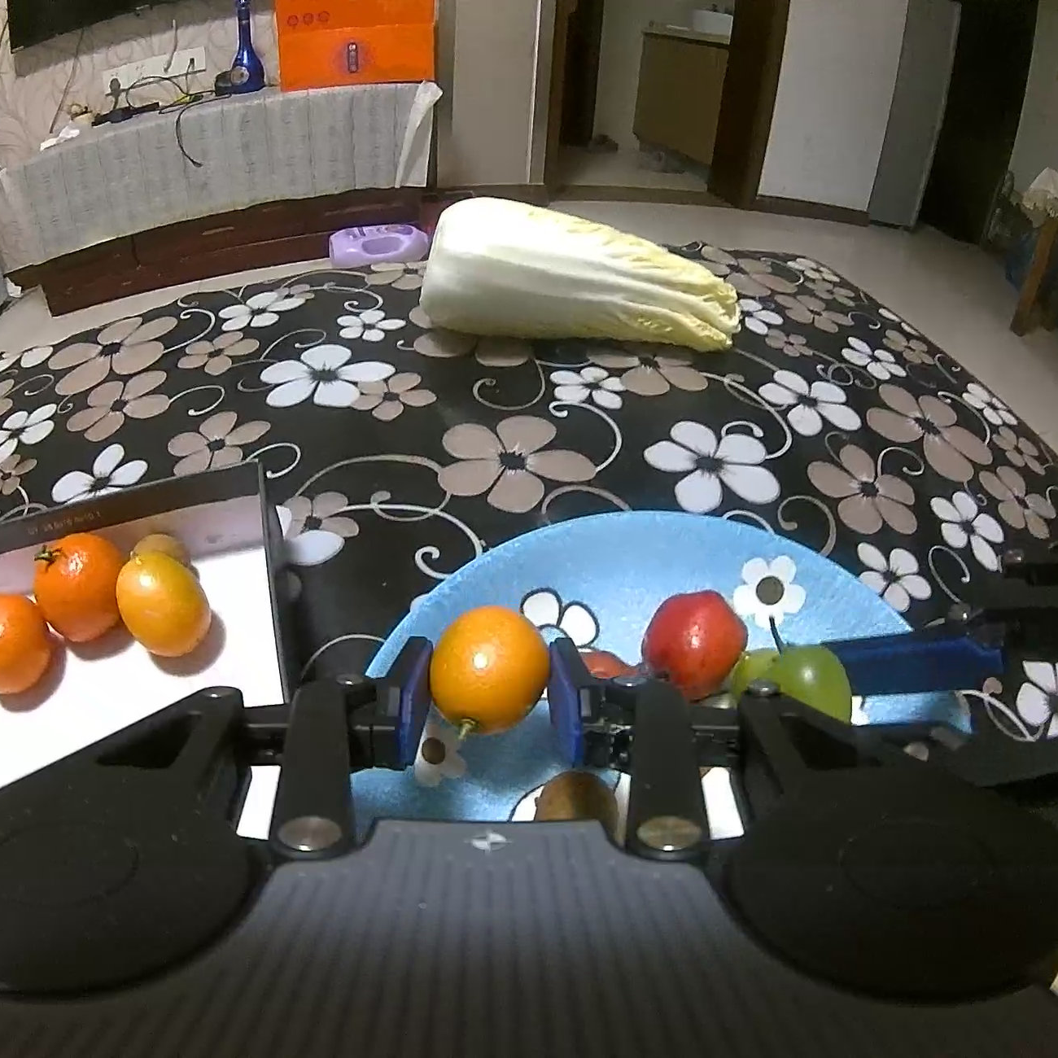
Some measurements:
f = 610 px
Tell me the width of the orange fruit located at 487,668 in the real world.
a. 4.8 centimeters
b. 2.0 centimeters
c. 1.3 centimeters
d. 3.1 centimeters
d. 3.1 centimeters

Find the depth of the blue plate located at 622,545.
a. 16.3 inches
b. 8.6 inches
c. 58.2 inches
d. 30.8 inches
b. 8.6 inches

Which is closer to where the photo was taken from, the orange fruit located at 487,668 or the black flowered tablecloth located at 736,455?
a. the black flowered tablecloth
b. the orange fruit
b. the orange fruit

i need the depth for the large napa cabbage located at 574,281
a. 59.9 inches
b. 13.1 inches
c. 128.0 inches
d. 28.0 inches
b. 13.1 inches

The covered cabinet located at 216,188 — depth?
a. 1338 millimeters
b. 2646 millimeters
a. 1338 millimeters

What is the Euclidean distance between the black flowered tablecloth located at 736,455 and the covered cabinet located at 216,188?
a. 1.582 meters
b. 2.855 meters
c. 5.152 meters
a. 1.582 meters

